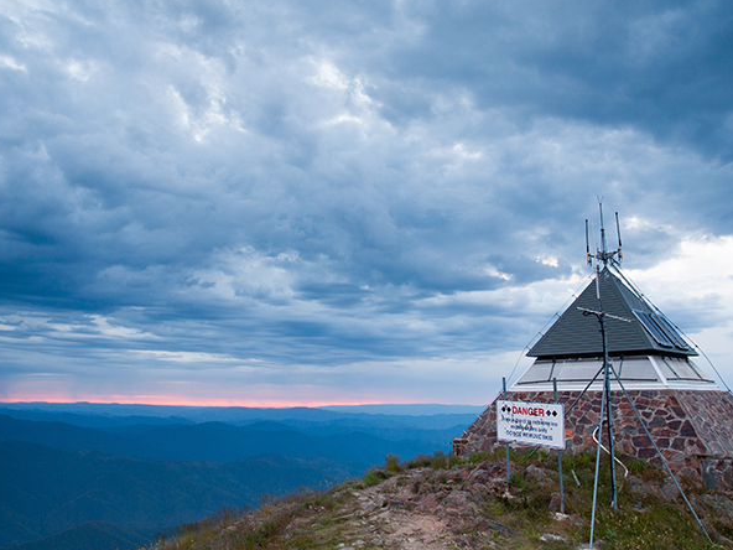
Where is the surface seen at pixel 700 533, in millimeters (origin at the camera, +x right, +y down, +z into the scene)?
(9570, 7441, 12996)

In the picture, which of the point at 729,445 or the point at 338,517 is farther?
the point at 729,445

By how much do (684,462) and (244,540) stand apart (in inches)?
610

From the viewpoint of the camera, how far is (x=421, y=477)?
19113 mm

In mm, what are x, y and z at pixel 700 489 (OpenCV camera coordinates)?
(11421, 7398, 15546)

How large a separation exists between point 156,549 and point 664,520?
1651 centimetres

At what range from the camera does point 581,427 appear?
2033 centimetres

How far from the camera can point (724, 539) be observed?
41.7ft

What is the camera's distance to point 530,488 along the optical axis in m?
15.4

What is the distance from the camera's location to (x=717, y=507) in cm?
1469

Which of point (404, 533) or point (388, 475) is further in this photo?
point (388, 475)

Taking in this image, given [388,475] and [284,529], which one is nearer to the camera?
[284,529]

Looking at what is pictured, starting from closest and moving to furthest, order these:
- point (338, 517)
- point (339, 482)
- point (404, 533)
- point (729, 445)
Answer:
point (404, 533)
point (338, 517)
point (729, 445)
point (339, 482)

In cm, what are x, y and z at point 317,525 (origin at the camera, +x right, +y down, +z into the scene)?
(-139, 745, 1427)

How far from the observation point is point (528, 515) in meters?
13.7

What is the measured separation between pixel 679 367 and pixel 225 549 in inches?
817

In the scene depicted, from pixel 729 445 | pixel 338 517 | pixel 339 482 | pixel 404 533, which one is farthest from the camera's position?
pixel 339 482

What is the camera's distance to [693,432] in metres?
17.4

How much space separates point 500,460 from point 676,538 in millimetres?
7381

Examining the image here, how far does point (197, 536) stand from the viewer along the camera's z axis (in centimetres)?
1669

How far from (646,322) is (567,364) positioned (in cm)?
448

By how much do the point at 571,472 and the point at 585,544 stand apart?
5.23 metres

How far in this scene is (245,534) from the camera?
1412cm
